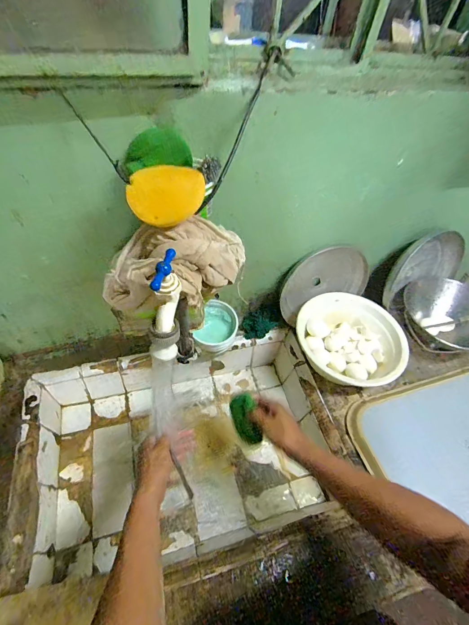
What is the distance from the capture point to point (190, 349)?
64.5cm

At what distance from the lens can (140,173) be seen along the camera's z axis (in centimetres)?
40.5

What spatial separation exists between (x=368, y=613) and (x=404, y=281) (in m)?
0.703

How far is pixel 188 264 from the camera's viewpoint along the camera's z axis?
432 mm

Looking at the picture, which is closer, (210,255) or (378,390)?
(210,255)

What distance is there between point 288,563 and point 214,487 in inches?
8.10

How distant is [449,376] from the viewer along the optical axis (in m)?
0.810

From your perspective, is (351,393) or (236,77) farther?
(351,393)

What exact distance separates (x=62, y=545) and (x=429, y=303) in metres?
0.984

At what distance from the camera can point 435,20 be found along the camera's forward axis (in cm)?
52.2

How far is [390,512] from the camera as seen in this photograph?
0.423 meters

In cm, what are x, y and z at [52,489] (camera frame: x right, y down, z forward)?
(-36.3, 35.2, 63.7)

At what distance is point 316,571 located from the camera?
1.735 ft

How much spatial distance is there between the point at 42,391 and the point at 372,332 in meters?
0.772

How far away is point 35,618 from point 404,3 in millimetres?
1124

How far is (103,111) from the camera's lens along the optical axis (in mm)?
415

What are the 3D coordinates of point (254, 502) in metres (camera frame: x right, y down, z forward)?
(0.042, 0.400, 0.675)

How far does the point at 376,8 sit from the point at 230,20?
209 mm

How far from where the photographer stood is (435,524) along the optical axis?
1.294ft

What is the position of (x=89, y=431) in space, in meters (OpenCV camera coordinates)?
(-0.334, 0.274, 0.736)

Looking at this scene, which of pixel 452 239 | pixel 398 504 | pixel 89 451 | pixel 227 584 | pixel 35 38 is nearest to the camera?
pixel 35 38

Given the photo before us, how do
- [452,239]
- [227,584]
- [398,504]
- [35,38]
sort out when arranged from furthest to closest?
[452,239] > [227,584] > [398,504] > [35,38]

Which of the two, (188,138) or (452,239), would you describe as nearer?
(188,138)
